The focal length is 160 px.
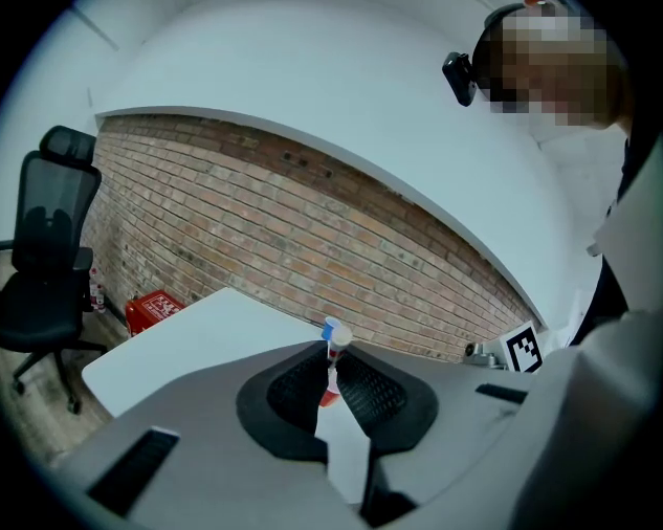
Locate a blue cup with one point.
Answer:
(329, 331)

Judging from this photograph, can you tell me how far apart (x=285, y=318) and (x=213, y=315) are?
296 mm

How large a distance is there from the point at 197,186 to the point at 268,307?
0.693 meters

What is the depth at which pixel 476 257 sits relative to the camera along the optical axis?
76.4 cm

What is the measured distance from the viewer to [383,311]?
753 millimetres

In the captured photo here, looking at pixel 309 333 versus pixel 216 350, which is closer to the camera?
pixel 216 350

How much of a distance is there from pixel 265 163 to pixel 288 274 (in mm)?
515

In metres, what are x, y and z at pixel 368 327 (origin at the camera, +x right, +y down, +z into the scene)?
(0.185, 0.317, 0.758)

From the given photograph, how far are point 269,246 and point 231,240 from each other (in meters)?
0.185

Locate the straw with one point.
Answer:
(334, 353)

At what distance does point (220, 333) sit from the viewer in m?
0.401

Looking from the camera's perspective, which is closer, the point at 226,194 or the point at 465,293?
the point at 226,194

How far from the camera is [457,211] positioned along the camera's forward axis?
55.8 cm

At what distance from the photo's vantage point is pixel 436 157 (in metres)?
0.513

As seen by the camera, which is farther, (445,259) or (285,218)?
(445,259)

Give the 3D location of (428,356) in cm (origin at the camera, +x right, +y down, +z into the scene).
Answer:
(62.7, 59.4, 84.1)

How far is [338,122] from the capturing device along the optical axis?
46.9 cm

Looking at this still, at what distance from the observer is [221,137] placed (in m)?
0.559

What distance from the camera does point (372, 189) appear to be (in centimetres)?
66.0
